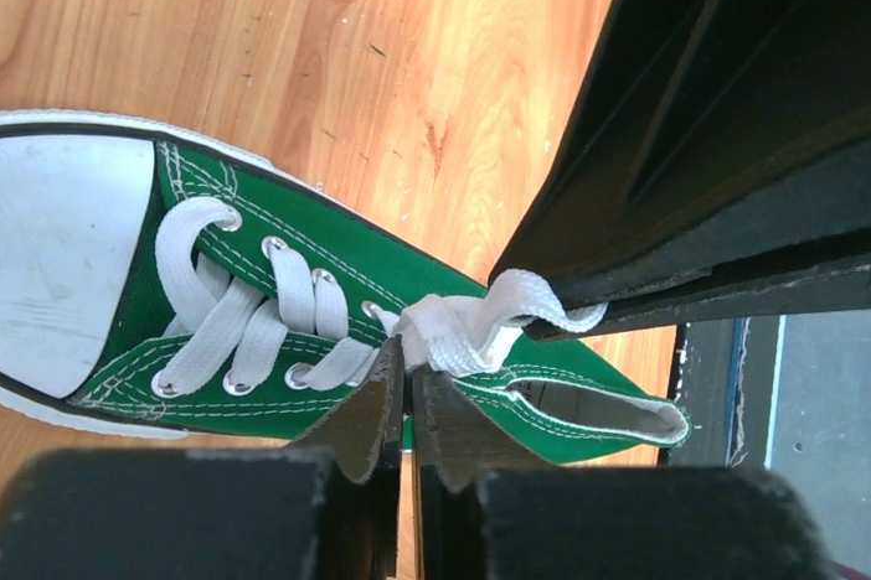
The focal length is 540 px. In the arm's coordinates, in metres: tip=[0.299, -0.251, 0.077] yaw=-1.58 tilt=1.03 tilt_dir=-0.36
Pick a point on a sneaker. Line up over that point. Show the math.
Sneaker: at (128, 283)
Where the gripper would land: (409, 350)
Error right in the picture ≈ -0.069 m
Error up in the picture ≈ 0.017 m
Picture right, in the arm's axes = (cos(yaw), sin(yaw)) = (cos(-1.58), sin(-1.58)) = (-0.009, -1.000)
Picture up, in the arm's axes = (-sin(yaw), cos(yaw)) = (1.000, -0.009)
Move = error right × picture right + error up × picture up = -0.069 × (-0.009, -1.000) + 0.017 × (1.000, -0.009) = (0.018, 0.069) m
New position = tip + move = (0.299, -0.251) + (0.018, 0.069) = (0.317, -0.182) m
Distance to move = √(0.018² + 0.069²) = 0.071 m
Lined up before moving (within 0.02 m)? 0.071 ≥ 0.02, so no
